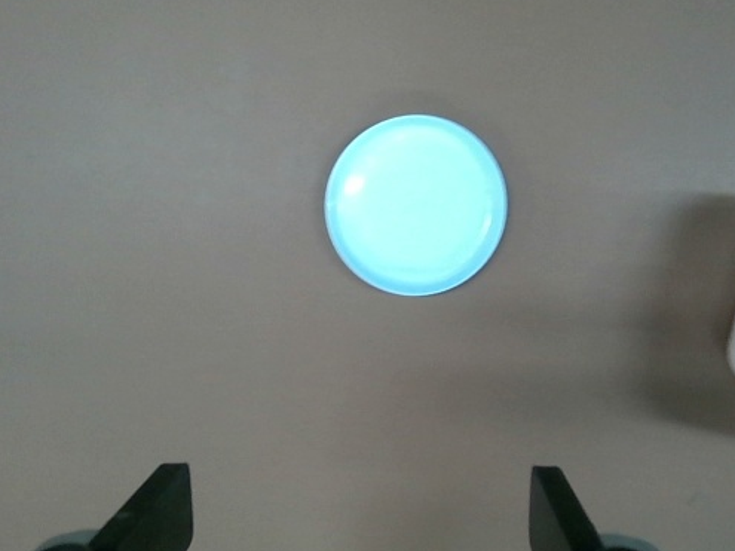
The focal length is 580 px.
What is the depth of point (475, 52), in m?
0.599
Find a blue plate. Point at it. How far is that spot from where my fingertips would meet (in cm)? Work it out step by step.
Where the fingertips would meet: at (360, 498), depth ≈ 16.4 cm
Blue plate: at (416, 193), depth ≈ 60.8 cm
Ahead = object depth - fingertip depth = 60.8 - 16.4 = 44.4 cm
Right of the fingertips ≈ 3.1 cm
Down from the fingertips ≈ -15.4 cm
Total distance = √(ahead² + right² + down²) = √(44.4² + 3.1² + (-15.4)²) = 47.1 cm
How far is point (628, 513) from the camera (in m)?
0.650
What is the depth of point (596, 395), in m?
0.636
